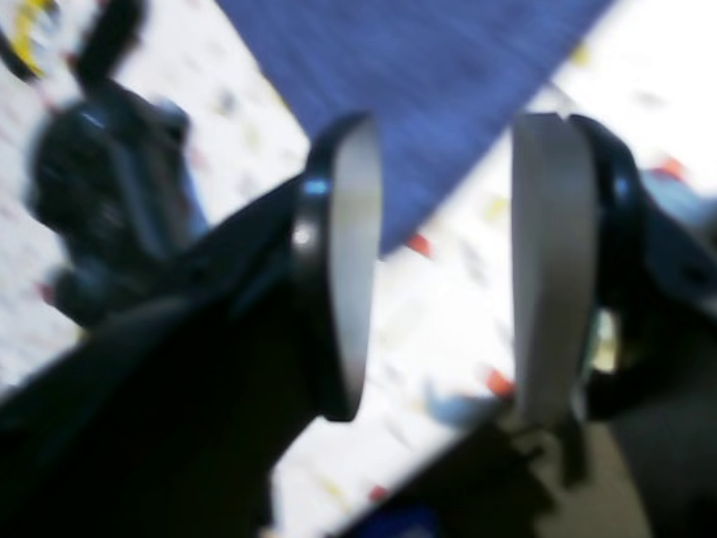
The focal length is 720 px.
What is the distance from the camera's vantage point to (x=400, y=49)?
0.837 ft

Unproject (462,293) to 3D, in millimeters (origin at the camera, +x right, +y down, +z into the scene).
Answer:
(37, 9, 248)

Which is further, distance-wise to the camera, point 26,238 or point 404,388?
point 26,238

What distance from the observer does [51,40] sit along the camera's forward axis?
17.52 inches

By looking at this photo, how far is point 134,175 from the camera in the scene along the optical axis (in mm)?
323

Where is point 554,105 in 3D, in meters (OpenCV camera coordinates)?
(0.061, -0.051, 0.213)

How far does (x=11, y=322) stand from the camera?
0.528 meters

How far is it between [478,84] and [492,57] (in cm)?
1.0

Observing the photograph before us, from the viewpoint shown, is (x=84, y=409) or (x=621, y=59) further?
(x=621, y=59)

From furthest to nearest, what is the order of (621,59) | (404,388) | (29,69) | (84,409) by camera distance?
(29,69) > (404,388) > (621,59) > (84,409)

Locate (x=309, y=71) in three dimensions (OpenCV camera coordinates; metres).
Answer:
(-0.019, -0.080, 0.291)

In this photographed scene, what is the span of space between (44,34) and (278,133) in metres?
0.225

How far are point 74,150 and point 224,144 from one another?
6.6cm

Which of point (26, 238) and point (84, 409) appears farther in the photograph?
point (26, 238)

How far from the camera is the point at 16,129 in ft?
1.614

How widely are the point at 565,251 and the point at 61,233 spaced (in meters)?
0.310

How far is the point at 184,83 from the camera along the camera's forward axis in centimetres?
35.4

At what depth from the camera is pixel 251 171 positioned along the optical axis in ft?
1.067

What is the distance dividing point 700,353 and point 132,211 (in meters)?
0.282

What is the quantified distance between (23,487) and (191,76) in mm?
315

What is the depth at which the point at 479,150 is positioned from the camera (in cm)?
23.5

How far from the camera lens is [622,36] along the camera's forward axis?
0.638 ft

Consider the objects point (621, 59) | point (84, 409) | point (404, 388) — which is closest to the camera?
point (84, 409)
